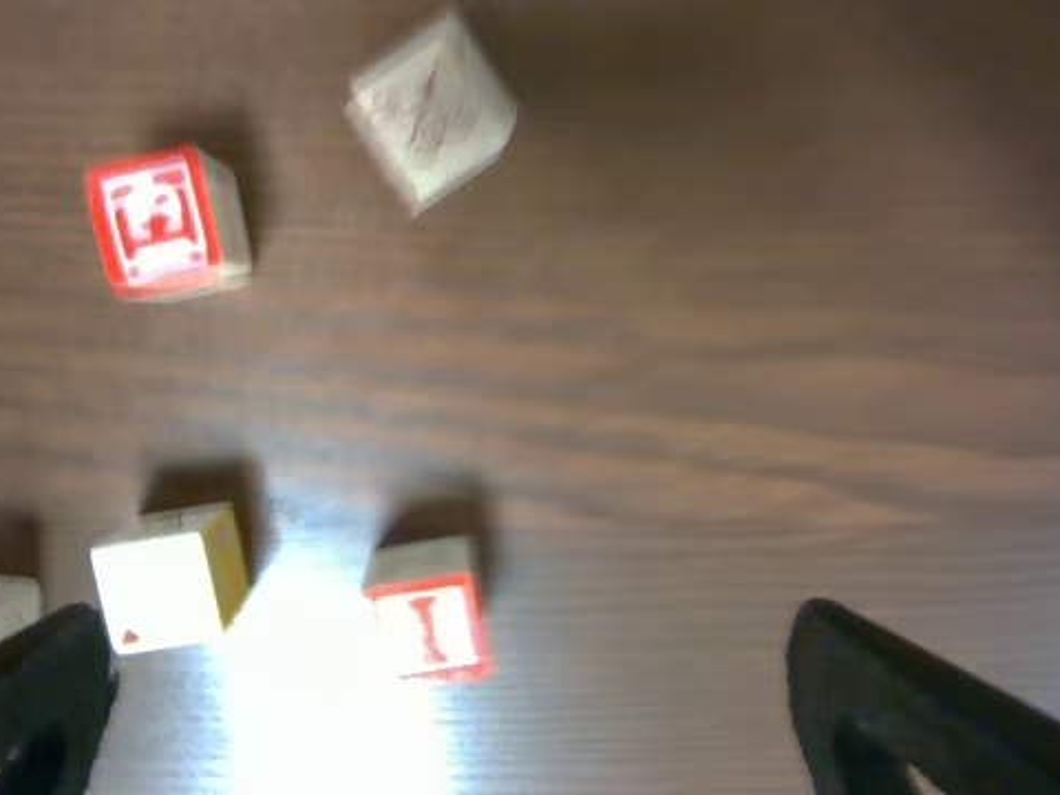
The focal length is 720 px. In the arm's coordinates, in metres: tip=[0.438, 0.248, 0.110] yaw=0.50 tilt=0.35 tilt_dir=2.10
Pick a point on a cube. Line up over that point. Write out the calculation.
Cube: pixel (425, 595)
Spot straight below the gripper: (445, 478)
Gap right in the image: about -0.005 m
Gap up in the image: about -0.024 m
Image right, in the arm's axes = (cos(yaw), sin(yaw)) = (cos(0.50), sin(0.50)) = (0.878, 0.479)
Image up, in the arm's axes = (-sin(yaw), cos(yaw)) = (-0.479, 0.878)
Move = gap right * image right + gap up * image up = -0.005 * (0.878, 0.479) + (-0.024) * (-0.479, 0.878) = (0.007, -0.023) m
Goal = tip + move = (0.438, 0.248) + (0.007, -0.023) = (0.445, 0.225) m
Length of the move = sqrt(0.007^2 + (-0.023)^2) = 0.024 m
Lined up before moving (within 0.02 m)? 0.024 >= 0.02, so no
